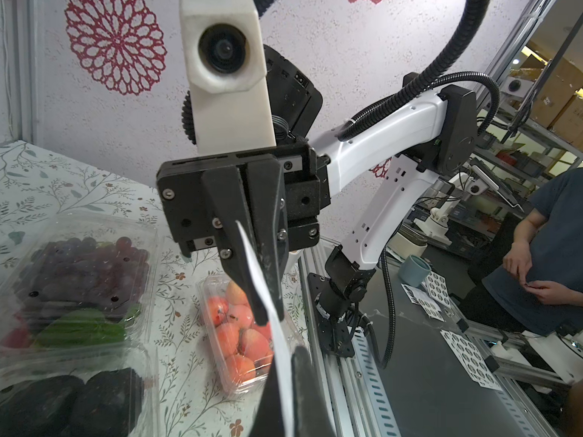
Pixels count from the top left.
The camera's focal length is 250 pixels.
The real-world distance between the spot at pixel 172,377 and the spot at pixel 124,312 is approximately 108 millimetres.
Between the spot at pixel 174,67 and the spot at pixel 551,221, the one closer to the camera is the spot at pixel 174,67.
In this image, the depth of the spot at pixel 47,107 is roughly 613 millimetres.
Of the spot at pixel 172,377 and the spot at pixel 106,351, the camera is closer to the spot at pixel 106,351.
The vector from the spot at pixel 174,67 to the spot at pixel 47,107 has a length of 319 millimetres.
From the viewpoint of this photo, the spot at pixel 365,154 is 282 millimetres away.
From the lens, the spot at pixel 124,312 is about 294 millimetres away.
